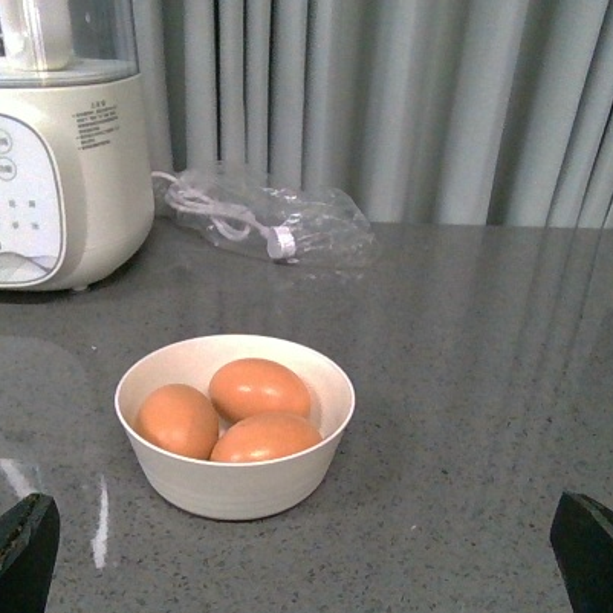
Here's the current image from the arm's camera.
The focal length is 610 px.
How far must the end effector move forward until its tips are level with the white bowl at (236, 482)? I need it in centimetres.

12.7 centimetres

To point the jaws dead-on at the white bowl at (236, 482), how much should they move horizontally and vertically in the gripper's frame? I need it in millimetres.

12 millimetres to the left, 101 millimetres down

